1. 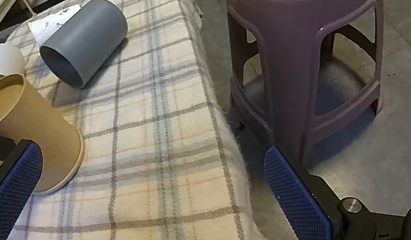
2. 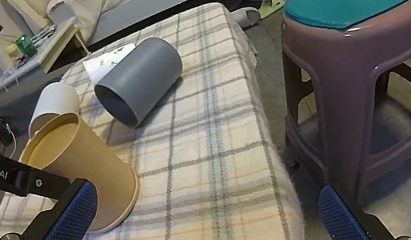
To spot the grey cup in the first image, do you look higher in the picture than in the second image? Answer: Yes.
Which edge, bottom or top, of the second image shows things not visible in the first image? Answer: Top.
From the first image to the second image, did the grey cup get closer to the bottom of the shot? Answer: Yes.
